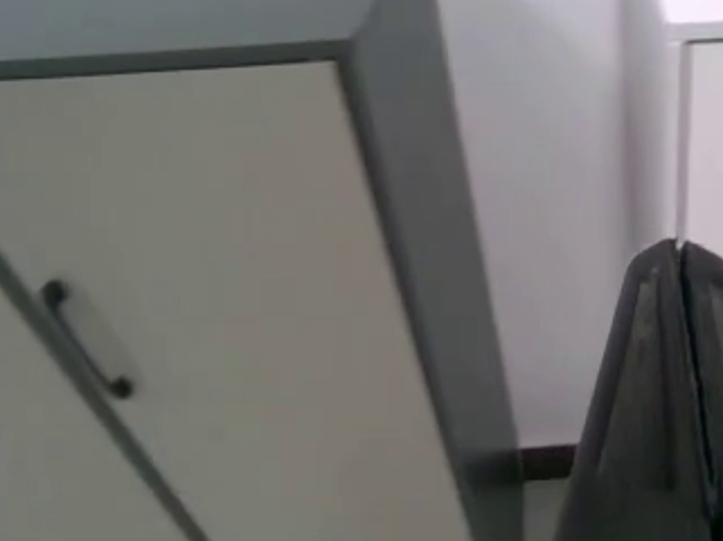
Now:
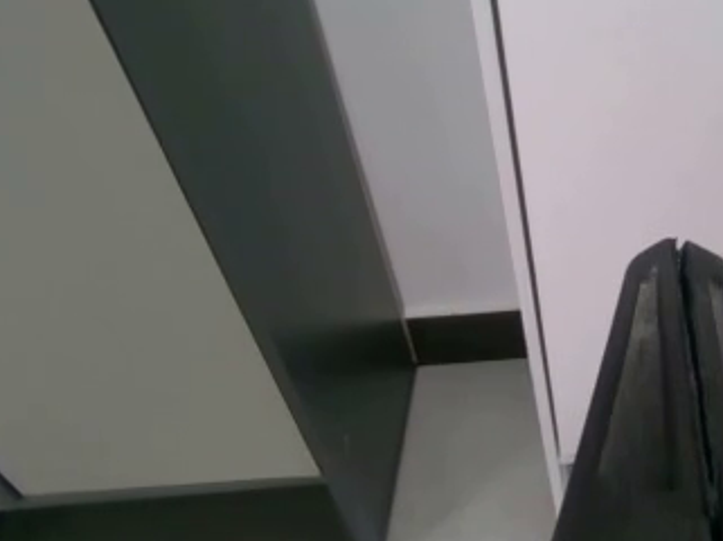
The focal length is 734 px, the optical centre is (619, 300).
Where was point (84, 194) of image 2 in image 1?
[377, 452]
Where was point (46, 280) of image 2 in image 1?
[334, 498]
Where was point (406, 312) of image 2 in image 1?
[521, 442]
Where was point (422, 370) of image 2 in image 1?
[527, 486]
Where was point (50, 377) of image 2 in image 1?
out of view
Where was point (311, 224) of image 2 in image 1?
[486, 417]
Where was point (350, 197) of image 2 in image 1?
[497, 374]
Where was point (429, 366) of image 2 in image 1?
[530, 482]
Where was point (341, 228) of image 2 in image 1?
[495, 405]
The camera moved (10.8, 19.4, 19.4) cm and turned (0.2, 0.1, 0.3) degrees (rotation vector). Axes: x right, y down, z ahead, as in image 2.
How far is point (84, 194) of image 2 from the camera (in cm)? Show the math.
Match in image 1: (377, 452)
Lens distortion: small
Without the rotation = (377, 452) rotated by (-0.2, -0.1, -0.3) degrees = (376, 456)
Shift in x = 376 - 84 = 292 px
Pixels from centre = 376 - 619 = -243 px
Depth = (focal length × move right - pixels from centre × move ahead) / shift = (734 × 10.8 - (-243) × 19.4) / 292 = (7927.2 - (-4714.2)) / 292 = 12641.4 / 292 = 43.3 cm
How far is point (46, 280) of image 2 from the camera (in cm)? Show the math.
Match in image 1: (334, 498)
Lens distortion: too large to triangulate
Depth ≈ 46.1 cm
